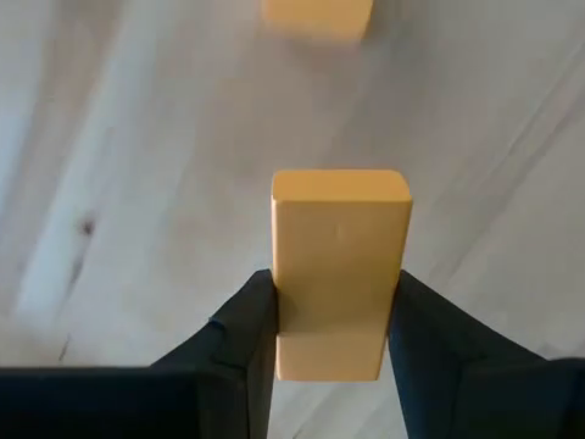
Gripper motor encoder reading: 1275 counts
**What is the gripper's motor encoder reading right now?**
The gripper motor encoder reads 1275 counts.

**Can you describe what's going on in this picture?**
A gripper with two dark fingers is holding a yellow-orange rectangular block. Below is a pale, wood-grained surface, and part of another similarly colored object shows at the top edge of the view.

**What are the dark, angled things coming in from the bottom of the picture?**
Gripper fingers

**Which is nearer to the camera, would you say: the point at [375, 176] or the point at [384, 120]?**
The point at [375, 176].

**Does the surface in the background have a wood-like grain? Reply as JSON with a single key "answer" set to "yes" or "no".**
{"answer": "yes"}

